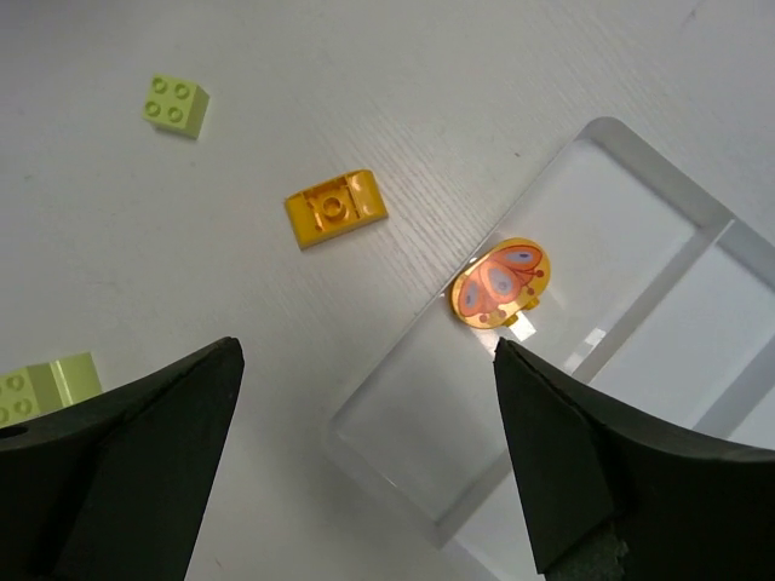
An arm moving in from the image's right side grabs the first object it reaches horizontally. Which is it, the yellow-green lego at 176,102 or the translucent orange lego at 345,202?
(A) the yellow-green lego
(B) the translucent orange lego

(B) the translucent orange lego

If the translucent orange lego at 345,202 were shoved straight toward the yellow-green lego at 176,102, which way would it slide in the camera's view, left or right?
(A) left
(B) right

(A) left

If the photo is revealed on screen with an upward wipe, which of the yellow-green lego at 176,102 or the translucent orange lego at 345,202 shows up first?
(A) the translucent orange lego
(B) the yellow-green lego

(A) the translucent orange lego

